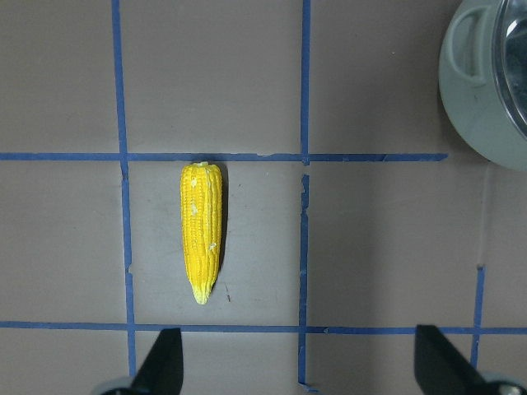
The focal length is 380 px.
Seen from the reverse side of a transparent slide of this photo, which side of the corn is the lid on: right or left? left
Which way, left or right, should the view swing so the shot moves off the lid and onto the corn? left
A caption banner slides in from one edge of the photo. From which edge, bottom or top, must it come to cover the corn before the lid? bottom
